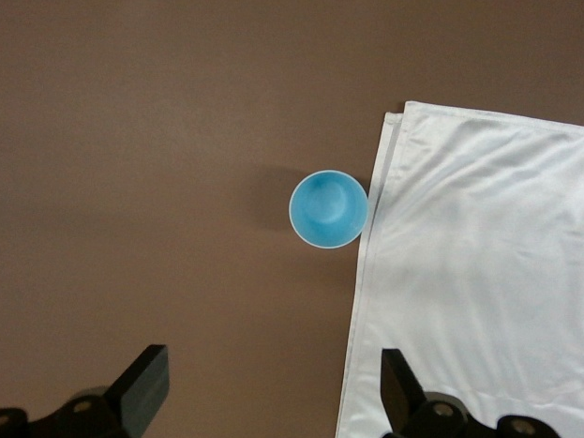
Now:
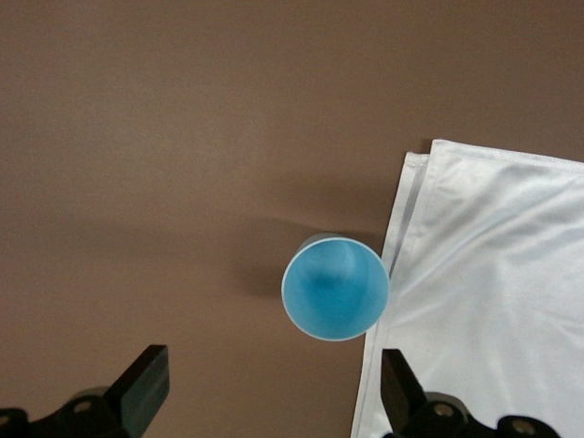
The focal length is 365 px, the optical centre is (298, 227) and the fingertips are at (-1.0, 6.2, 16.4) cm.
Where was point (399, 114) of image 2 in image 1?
[379, 83]
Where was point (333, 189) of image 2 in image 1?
[328, 143]
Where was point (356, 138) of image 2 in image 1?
[346, 102]
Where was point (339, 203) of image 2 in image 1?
[334, 154]
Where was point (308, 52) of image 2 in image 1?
[306, 37]
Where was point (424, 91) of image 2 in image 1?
[398, 64]
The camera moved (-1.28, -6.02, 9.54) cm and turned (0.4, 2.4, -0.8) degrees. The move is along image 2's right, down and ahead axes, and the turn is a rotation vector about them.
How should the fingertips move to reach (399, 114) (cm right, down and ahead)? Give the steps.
Same point in image 1: (379, 83)
Lens distortion: small
Without the rotation = (379, 83) rotated by (-0.4, -2.4, 0.8) degrees = (365, 88)
Shift in x = 365 - 399 = -34 px
Pixels from centre = 365 - 298 = 67 px
Depth = (focal length * move right - pixels from centre * move ahead) / shift = (365 * (-1.28) - 67 * 9.54) / (-34) = (-467.2 - 639.18) / (-34) = -1106.38 / (-34) = 32.5 cm
Right of the camera = (x - centre x) * depth / focal length = (399 - 298) * 32.5 / 365 = 9.0 cm
Down from the camera = (y - centre y) * depth / focal length = (114 - 227) * 32.5 / 365 = -10.1 cm
Offset = (right, down, depth) - fingertips = (9.0, -10.1, 32.5) - (-1.0, 6.2, 16.4) = (10.0, -16.3, 16.1) cm
Would closing now pinch that exact spot? no
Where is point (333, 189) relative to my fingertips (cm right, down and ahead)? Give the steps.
Same point in image 1: (328, 143)
Lens distortion: small
Without the rotation = (328, 143) rotated by (-0.4, -2.4, 0.8) degrees = (314, 146)
Shift in y = 146 - 189 = -43 px
Pixels from centre = 146 - 227 = -81 px
Depth = (focal length * move down - pixels from centre * move ahead) / shift = (365 * (-6.02) - (-81) * 9.54) / (-43) = (-2197.3 - (-772.74)) / (-43) = -1424.56 / (-43) = 33.1 cm
Right of the camera = (x - centre x) * depth / focal length = (333 - 298) * 33.1 / 365 = 3.2 cm
Down from the camera = (y - centre y) * depth / focal length = (189 - 227) * 33.1 / 365 = -3.4 cm
Offset = (right, down, depth) - fingertips = (3.2, -3.4, 33.1) - (-1.0, 6.2, 16.4) = (4.2, -9.6, 16.7) cm
Would closing now pinch that exact spot? no
